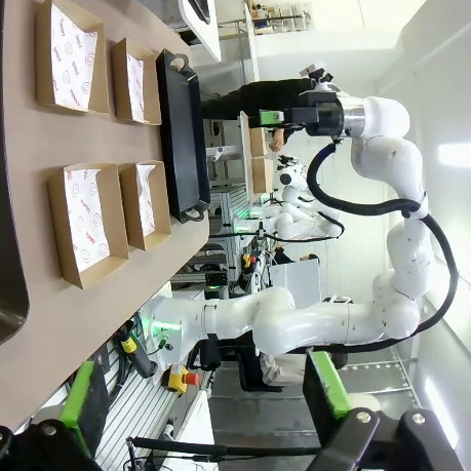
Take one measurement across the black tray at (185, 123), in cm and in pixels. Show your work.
True span ≈ 40.3 cm
Edges: (173, 53), (191, 220)
Apparent span = √((191 - 173)² + (220 - 53)²) = 168 px
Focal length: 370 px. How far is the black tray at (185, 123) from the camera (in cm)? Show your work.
Distance = focal length · true span / apparent span = 370 · 40.3 / 168 = 88.8 cm
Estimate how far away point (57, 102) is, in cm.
40.6
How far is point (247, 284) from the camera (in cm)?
290.5
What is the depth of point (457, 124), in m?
2.722
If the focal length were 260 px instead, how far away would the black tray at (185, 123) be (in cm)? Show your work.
Distance = focal length · true span / apparent span = 260 · 40.3 / 168 = 62.4 cm
